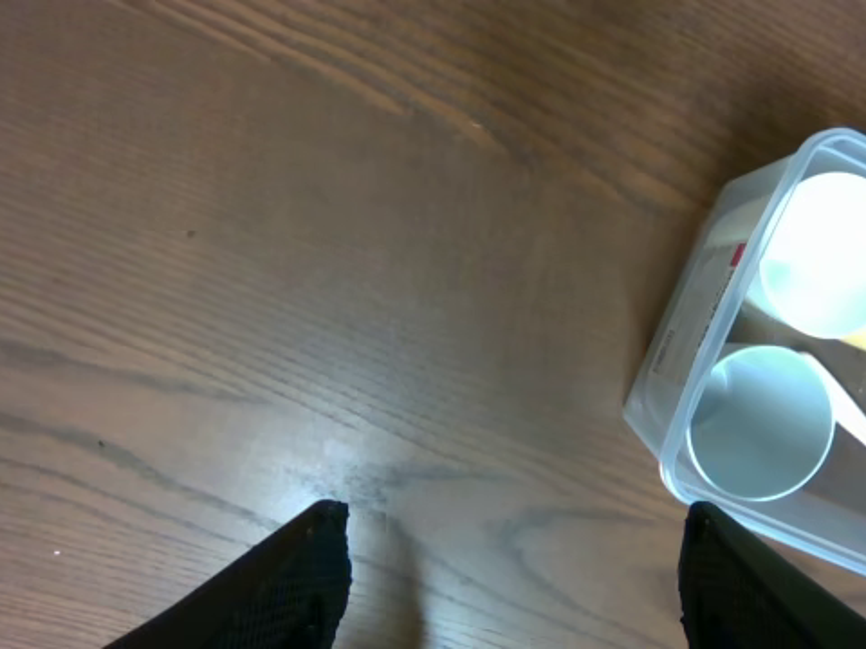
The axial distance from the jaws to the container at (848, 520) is 8.8in.
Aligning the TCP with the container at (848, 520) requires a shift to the right.
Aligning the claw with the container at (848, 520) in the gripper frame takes 9.1in to the right and 8.5in down.
